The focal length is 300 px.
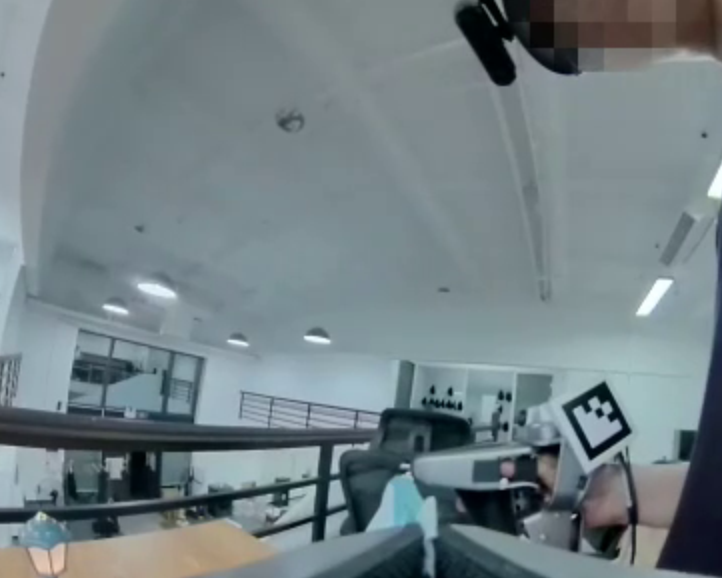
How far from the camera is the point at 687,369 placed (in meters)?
3.064

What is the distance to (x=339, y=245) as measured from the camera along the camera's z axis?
4.314m

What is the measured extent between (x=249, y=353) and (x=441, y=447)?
20.330ft

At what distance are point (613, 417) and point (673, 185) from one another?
3.529 m

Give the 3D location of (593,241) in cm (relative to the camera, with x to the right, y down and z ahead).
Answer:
(271.7, -74.5, 305.2)

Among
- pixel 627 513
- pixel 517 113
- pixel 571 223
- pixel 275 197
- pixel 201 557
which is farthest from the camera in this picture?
pixel 275 197

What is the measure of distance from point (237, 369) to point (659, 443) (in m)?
8.127

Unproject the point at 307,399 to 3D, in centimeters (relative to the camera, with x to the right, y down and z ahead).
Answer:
(-111.2, 208.6, 566.9)

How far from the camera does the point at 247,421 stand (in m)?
5.780

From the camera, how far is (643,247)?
2.816 meters

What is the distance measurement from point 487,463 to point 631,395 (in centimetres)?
547.3

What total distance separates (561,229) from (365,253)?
2.562m

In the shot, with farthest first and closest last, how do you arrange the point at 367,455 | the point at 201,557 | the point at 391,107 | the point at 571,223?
the point at 571,223 → the point at 391,107 → the point at 367,455 → the point at 201,557

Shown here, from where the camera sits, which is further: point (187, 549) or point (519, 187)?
point (519, 187)

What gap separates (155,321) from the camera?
18.570 feet

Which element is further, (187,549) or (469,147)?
(469,147)

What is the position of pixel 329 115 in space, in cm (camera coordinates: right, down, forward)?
(-31.2, -150.2, 261.7)

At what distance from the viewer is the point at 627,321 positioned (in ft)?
12.960

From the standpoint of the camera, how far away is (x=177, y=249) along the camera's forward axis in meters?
4.774

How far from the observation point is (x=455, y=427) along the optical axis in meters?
0.776

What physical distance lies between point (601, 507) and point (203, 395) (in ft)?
23.521

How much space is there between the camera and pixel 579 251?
10.729 feet

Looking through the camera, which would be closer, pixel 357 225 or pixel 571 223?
pixel 571 223
